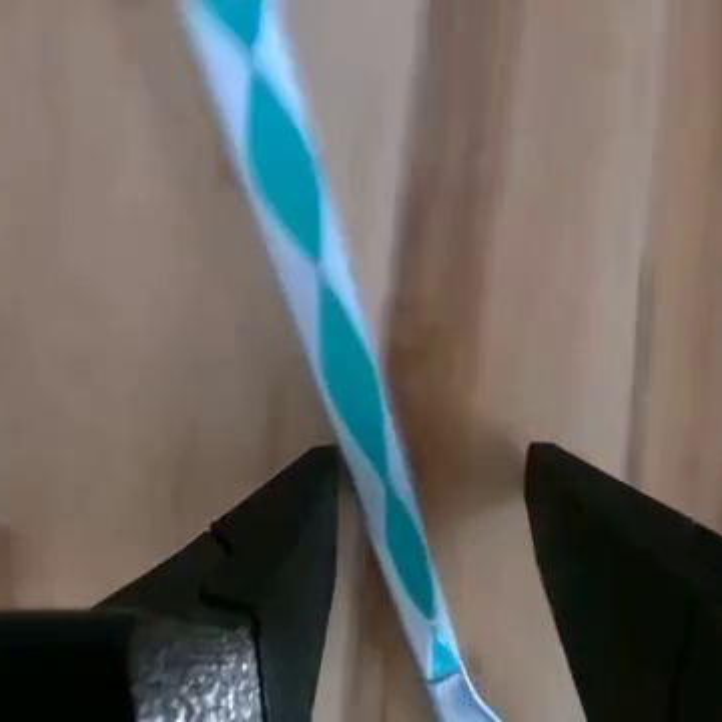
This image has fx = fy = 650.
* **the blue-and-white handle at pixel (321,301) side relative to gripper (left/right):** Left
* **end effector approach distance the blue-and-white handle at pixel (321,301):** 0.011 m
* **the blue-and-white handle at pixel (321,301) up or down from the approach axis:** Up
